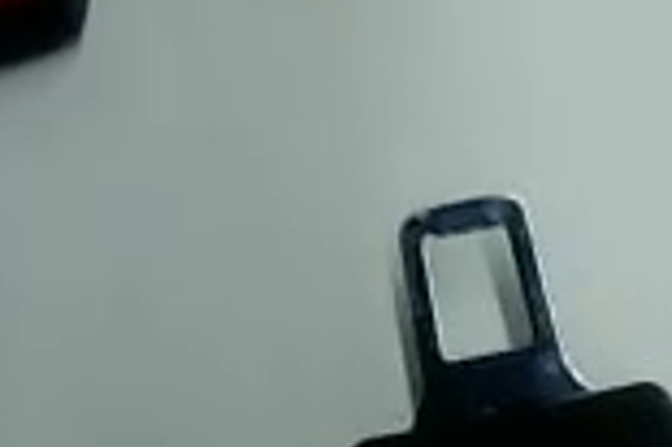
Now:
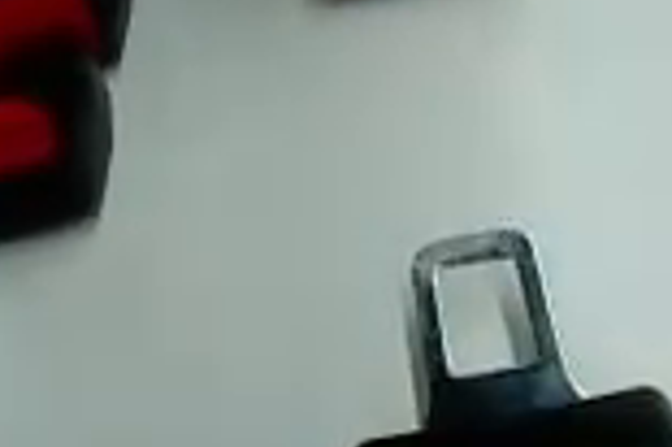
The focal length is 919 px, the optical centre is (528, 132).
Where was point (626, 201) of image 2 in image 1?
[557, 21]
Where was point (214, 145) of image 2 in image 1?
out of view
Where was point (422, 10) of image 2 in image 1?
out of view
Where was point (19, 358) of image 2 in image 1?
[10, 167]
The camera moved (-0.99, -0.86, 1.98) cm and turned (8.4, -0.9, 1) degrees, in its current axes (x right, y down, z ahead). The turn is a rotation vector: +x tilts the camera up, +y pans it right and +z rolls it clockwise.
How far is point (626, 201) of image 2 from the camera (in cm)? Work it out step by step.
Match in image 1: (557, 21)
Lens distortion: small
Without the rotation = (557, 21) rotated by (-8.4, 0.9, -1) degrees = (570, 156)
Disparity in x = 570 - 626 = -56 px
Pixels from centre = 570 - 528 = 42 px
Depth = (focal length · move right - pixels from centre · move ahead) / disparity = (919 · (-0.99) - 42 · 1.98) / (-56) = (-909.81 - 83.16) / (-56) = -992.97 / (-56) = 17.7 cm
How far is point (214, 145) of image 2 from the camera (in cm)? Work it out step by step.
Match in image 1: out of view, so can't triangulate
Estimated depth ≈ 20.0 cm
